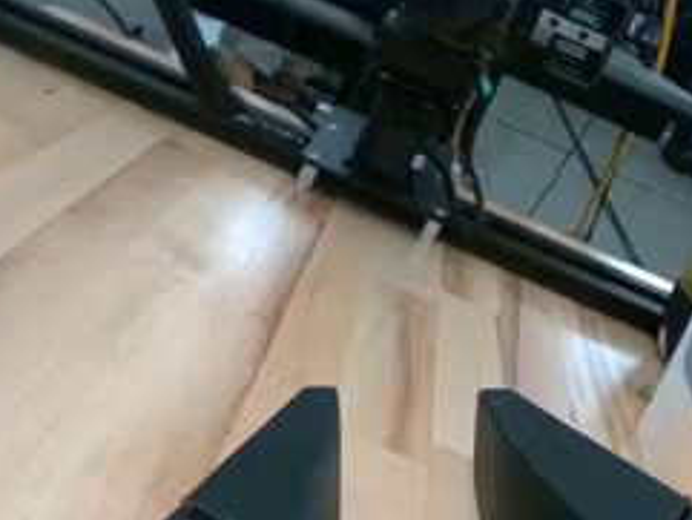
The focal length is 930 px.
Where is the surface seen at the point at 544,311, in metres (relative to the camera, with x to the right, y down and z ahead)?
(0.147, 0.038, 0.690)

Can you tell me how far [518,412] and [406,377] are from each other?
416 mm

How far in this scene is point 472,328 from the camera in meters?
0.609

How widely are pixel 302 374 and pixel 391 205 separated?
0.941ft

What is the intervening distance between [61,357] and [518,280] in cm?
42.6

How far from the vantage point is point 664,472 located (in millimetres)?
496

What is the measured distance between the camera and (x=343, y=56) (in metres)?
1.064

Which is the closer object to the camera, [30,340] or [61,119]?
[30,340]

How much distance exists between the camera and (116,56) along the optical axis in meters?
0.760

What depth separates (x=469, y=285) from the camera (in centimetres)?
67.6

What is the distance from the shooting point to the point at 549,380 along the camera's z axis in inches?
23.03

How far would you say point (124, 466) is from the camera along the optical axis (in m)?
0.350

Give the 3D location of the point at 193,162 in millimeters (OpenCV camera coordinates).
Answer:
(-109, -70, 663)

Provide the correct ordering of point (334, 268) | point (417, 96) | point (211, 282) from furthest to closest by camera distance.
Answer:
point (417, 96) > point (334, 268) > point (211, 282)

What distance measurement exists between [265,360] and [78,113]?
11.35 inches

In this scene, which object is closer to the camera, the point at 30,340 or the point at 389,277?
the point at 30,340

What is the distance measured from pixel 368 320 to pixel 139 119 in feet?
0.857

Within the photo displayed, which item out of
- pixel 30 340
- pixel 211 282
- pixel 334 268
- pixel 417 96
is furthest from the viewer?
pixel 417 96

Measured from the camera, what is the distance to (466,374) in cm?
54.5

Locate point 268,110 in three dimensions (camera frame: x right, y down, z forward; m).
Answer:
(-0.066, -0.126, 0.782)

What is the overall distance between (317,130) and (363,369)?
0.312 meters

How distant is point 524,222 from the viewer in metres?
0.814
